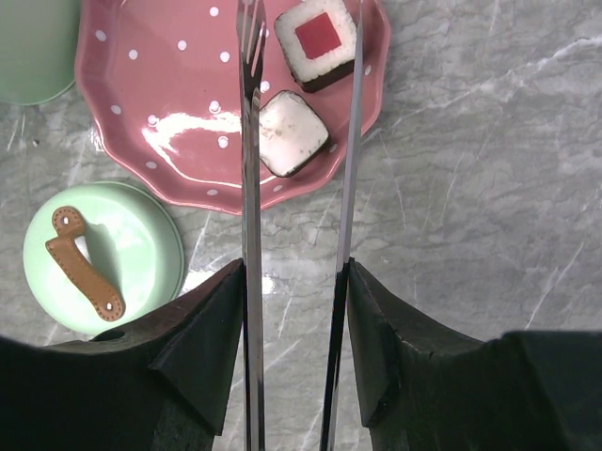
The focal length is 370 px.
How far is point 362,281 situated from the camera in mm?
115

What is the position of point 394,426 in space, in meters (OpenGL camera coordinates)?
(0.017, -0.040, -0.071)

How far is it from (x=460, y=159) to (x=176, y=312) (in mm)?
208

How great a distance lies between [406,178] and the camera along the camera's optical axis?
0.244 meters

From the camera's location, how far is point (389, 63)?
0.779ft

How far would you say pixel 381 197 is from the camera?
247 mm

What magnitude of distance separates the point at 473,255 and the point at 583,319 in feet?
0.277

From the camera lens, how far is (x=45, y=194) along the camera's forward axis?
269 mm

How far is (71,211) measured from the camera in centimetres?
24.0

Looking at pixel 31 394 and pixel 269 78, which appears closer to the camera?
pixel 31 394

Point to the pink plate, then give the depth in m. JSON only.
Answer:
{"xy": [169, 122], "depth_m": 0.246}

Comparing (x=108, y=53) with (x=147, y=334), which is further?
(x=108, y=53)

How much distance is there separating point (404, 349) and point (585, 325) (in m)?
0.249

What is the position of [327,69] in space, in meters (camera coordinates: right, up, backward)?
(0.011, 0.087, -0.209)

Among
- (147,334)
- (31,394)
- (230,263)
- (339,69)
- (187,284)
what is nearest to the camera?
(31,394)

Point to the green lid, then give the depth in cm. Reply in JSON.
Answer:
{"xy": [103, 258], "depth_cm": 24.2}

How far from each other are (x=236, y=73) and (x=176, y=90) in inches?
1.66

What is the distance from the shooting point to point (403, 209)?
246 millimetres

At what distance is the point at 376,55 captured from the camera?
0.712 feet
